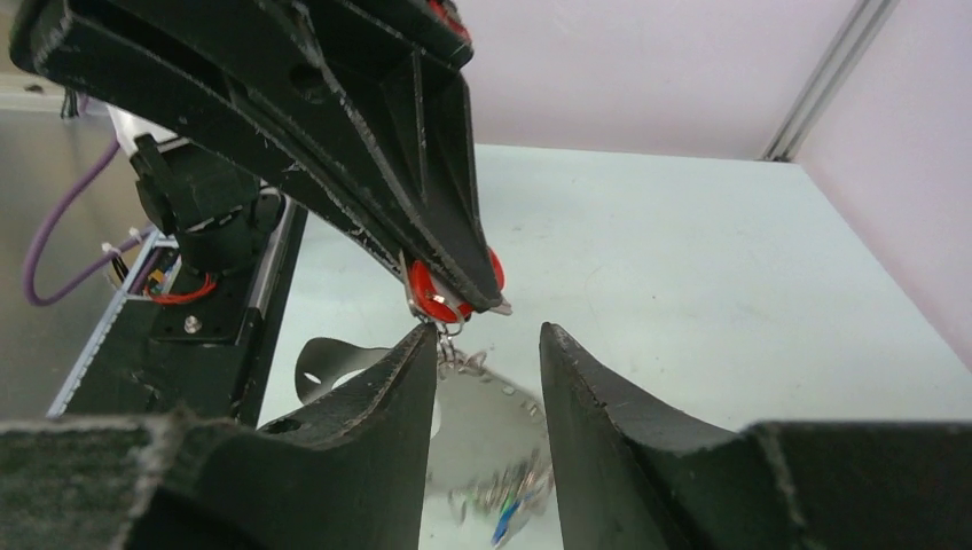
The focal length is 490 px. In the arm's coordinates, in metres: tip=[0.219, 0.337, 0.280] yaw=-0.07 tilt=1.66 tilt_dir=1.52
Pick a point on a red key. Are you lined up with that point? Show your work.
Red key: pixel (436, 292)
Going straight down, the gripper lands: below the picture
Offset right in the picture ≈ -0.017 m
Offset up in the picture ≈ 0.003 m
Picture right, in the arm's axes = (cos(yaw), sin(yaw)) = (cos(-0.07), sin(-0.07)) = (0.998, -0.070)
Picture up, in the arm's axes = (-sin(yaw), cos(yaw)) = (0.070, 0.998)
Move = offset right × picture right + offset up × picture up = -0.017 × (0.998, -0.070) + 0.003 × (0.070, 0.998) = (-0.017, 0.004) m
Goal = tip + move = (0.219, 0.337) + (-0.017, 0.004) = (0.202, 0.341) m
Distance to move = √((-0.017)² + 0.004²) = 0.017 m
Lined up (within 0.02 m)? 0.017 < 0.02, so yes
